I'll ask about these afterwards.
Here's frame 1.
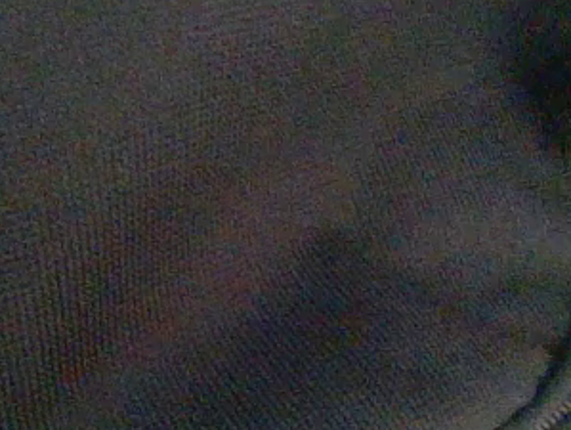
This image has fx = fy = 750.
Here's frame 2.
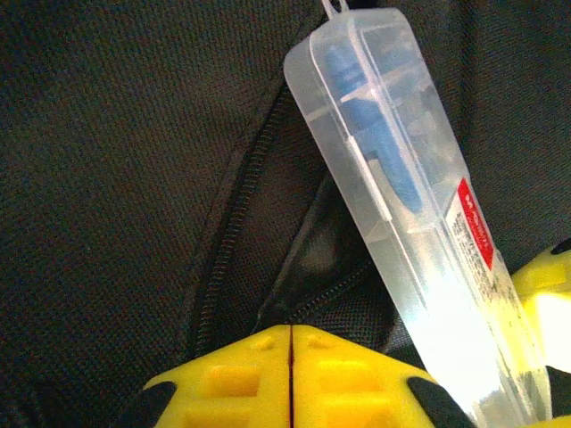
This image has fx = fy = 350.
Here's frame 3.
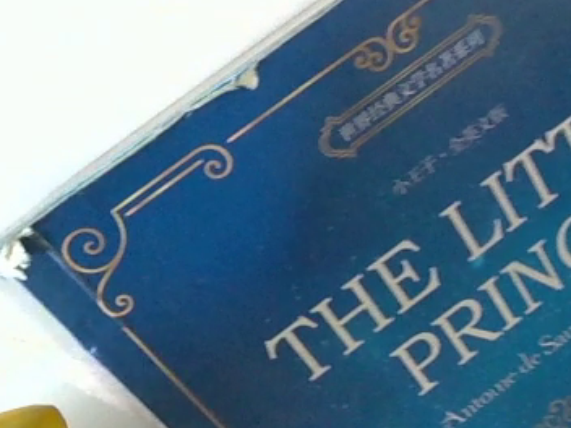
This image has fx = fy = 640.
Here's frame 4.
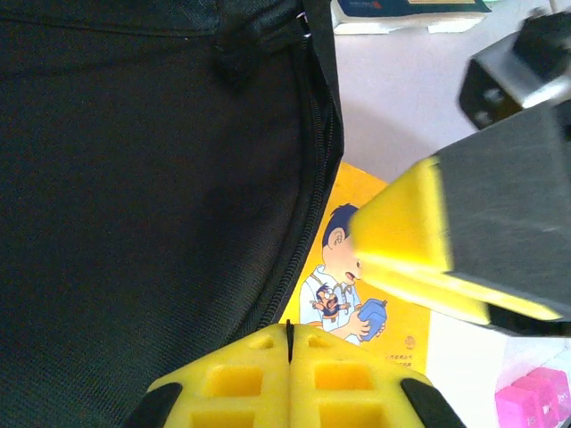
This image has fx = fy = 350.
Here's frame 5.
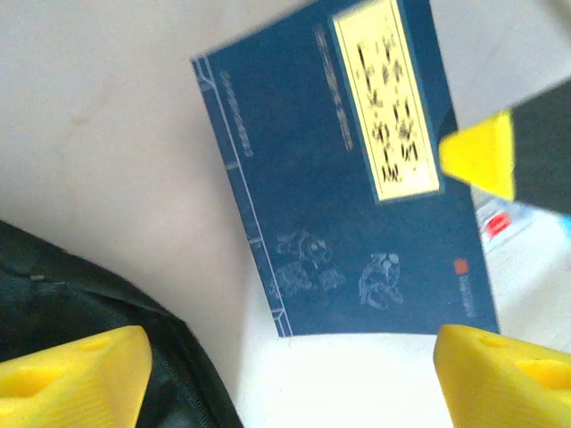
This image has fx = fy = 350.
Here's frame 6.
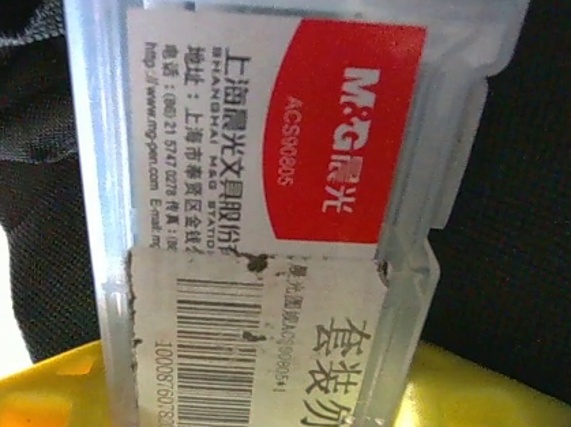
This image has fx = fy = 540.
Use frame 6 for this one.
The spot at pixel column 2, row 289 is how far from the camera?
The depth is 21.2 centimeters.
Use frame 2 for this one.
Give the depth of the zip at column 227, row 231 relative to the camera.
It's roughly 10.0 centimeters from the lens.
